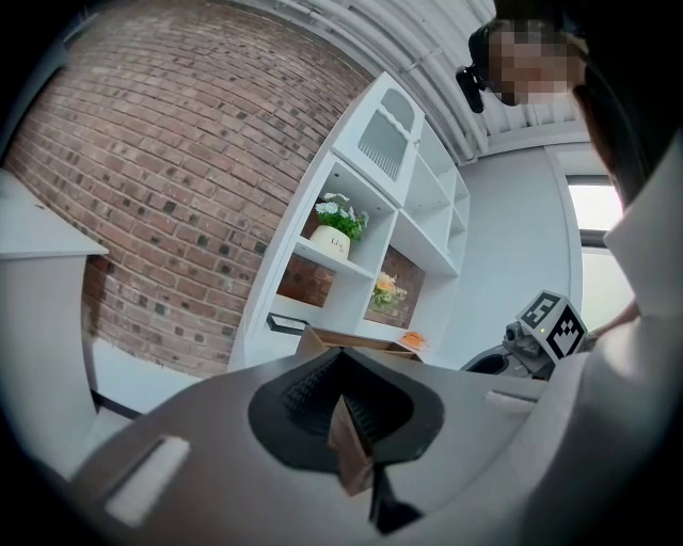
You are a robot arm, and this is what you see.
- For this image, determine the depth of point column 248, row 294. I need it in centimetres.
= 57.3
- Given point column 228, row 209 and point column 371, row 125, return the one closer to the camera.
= point column 371, row 125
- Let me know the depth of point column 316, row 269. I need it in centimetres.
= 71.9
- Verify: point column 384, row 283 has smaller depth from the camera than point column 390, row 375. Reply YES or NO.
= NO
